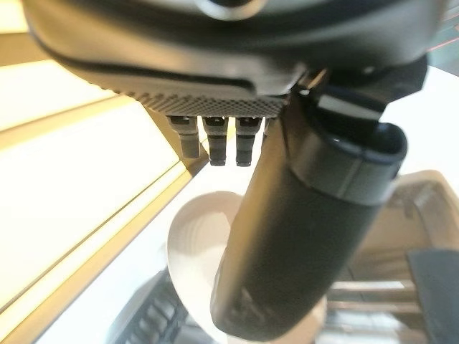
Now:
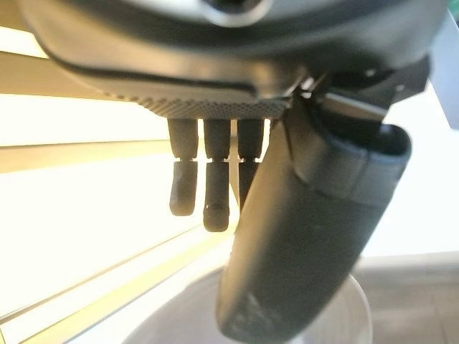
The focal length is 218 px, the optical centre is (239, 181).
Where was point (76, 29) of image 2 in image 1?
on the gripper
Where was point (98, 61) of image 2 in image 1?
on the gripper
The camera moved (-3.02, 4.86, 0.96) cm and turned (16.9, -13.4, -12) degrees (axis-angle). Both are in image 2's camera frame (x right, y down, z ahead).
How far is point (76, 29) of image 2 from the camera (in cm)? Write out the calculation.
Same point in image 1: it moves with the camera, so can't triangulate
Estimated depth ≈ 4.5 cm
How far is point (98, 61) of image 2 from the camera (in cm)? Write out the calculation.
Same point in image 1: it moves with the camera, so can't triangulate
Estimated depth ≈ 5.1 cm
